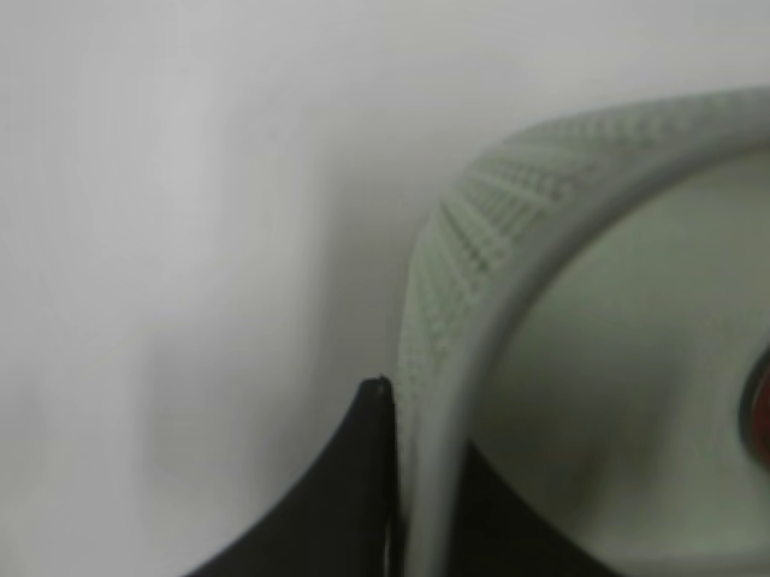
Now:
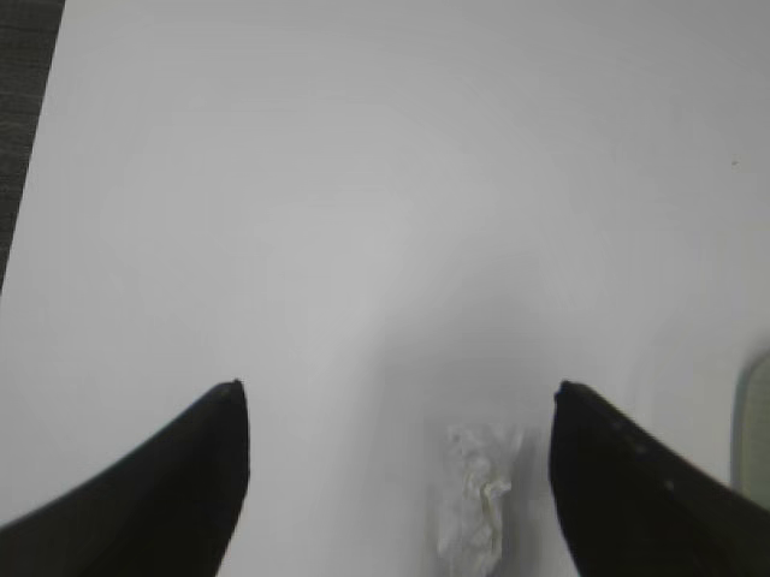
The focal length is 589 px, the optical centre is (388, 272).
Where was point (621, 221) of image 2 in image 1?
out of view
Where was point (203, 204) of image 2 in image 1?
out of view
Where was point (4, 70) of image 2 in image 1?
out of view
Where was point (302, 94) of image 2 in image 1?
out of view
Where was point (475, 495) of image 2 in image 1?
out of view
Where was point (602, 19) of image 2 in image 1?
out of view
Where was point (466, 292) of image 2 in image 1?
out of view
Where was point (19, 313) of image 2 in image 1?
out of view
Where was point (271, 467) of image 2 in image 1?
out of view
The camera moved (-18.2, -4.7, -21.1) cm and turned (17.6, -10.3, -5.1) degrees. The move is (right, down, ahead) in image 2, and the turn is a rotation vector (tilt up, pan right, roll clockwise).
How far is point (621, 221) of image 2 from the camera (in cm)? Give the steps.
In image 1: out of view, so can't triangulate
Depth ≈ 38.6 cm
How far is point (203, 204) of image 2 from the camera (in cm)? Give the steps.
In image 1: out of view, so can't triangulate
Depth ≈ 40.2 cm
